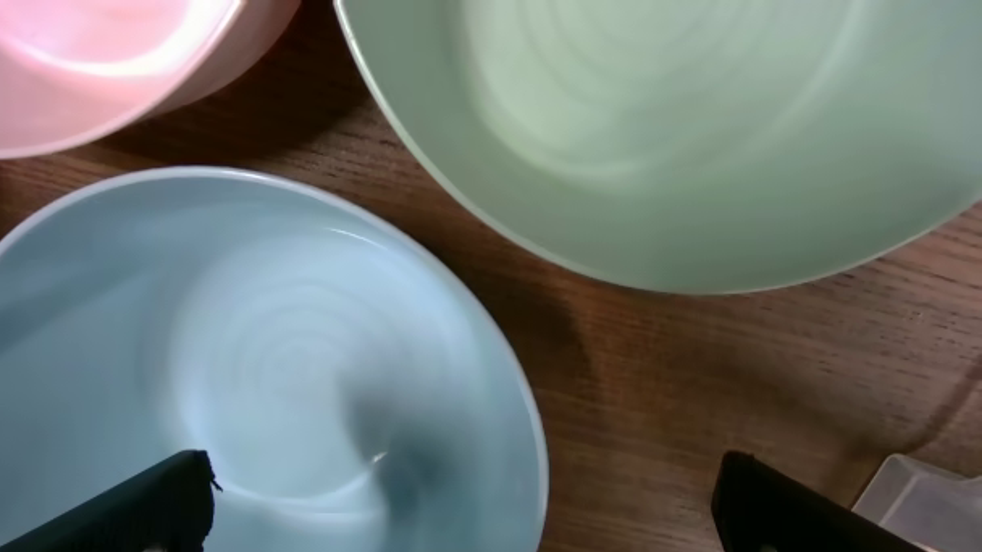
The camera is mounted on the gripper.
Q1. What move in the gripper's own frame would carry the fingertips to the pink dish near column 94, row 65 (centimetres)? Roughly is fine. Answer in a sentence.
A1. Move the gripper 9 cm left, 7 cm up and 7 cm forward.

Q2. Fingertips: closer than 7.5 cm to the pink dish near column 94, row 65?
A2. No

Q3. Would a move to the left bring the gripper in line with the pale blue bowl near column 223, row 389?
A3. Yes

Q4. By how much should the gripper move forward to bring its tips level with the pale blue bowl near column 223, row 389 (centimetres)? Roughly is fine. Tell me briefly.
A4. Around 5 cm to go.

